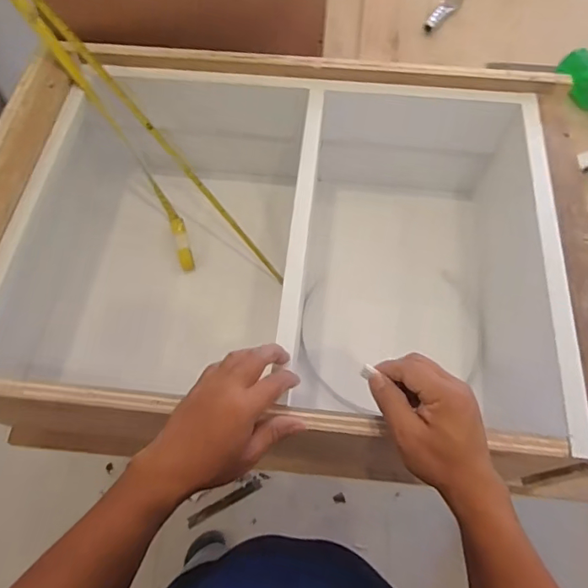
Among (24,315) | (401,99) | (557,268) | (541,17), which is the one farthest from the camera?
(541,17)

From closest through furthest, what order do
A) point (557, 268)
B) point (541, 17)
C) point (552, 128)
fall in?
point (557, 268) < point (552, 128) < point (541, 17)

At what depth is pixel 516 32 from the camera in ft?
3.41

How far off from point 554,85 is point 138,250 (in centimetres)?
62.9

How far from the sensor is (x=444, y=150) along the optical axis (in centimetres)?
82.8

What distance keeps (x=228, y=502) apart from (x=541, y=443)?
1.07m

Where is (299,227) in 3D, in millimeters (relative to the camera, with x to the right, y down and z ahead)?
(5, -76, 564)

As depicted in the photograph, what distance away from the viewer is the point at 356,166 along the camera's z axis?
0.88 metres

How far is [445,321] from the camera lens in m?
0.73

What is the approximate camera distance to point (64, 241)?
2.478ft

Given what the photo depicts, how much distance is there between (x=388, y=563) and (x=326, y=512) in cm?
19.4

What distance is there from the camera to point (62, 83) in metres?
0.65

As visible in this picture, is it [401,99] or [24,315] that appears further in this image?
[401,99]

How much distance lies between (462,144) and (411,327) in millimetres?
319

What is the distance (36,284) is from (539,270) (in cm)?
68.0

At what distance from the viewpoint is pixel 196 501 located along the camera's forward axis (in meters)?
1.35

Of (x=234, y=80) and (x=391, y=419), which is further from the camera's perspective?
(x=234, y=80)

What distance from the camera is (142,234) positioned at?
0.77 meters

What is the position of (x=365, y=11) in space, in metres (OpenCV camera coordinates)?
(0.153, -0.605, 1.050)

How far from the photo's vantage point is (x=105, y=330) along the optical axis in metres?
0.70

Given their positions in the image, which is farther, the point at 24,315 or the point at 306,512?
the point at 306,512

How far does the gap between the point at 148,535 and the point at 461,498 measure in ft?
0.84

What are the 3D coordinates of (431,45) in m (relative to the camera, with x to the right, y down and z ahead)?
(0.286, -0.519, 1.028)
